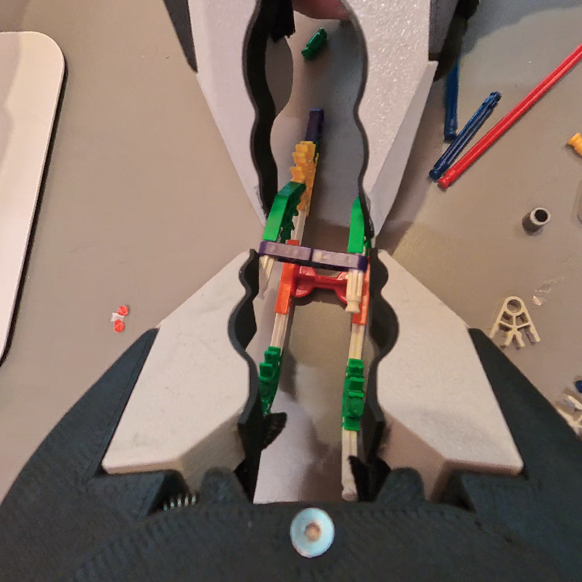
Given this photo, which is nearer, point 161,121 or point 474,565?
point 474,565

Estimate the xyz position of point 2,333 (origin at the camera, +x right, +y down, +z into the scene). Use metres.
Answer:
(-0.160, 0.024, 0.210)

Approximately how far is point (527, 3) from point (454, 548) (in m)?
0.260

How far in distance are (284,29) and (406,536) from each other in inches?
6.81

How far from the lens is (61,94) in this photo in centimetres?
23.3

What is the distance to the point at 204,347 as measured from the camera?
0.288ft

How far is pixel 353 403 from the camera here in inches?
5.64

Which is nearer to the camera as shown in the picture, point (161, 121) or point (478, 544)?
point (478, 544)

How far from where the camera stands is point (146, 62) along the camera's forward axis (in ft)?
0.737

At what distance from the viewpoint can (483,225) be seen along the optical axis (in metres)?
0.171

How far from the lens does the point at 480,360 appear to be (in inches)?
3.12

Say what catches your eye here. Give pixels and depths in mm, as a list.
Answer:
- worktop (151,152): 215 mm

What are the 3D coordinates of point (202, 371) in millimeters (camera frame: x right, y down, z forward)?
(-19, 18, 81)

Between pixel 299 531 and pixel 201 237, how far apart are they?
0.170 meters

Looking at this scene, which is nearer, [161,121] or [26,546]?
[26,546]

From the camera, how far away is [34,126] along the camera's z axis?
0.228 meters

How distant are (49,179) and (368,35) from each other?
0.209 m

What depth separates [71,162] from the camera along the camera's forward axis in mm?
224
